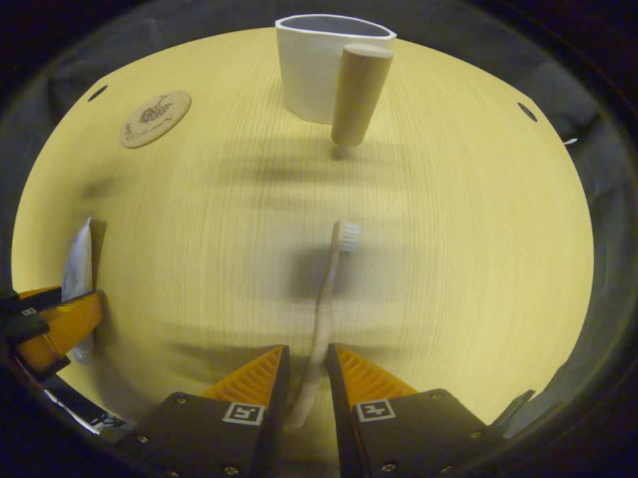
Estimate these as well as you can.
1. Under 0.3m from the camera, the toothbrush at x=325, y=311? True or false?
true
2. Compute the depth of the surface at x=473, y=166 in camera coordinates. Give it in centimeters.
17.1cm
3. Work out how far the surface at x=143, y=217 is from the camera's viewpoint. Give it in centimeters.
14.2cm
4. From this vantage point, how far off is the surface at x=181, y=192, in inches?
5.8in
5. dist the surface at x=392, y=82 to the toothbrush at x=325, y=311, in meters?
0.266m
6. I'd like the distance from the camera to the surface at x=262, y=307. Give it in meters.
0.139m
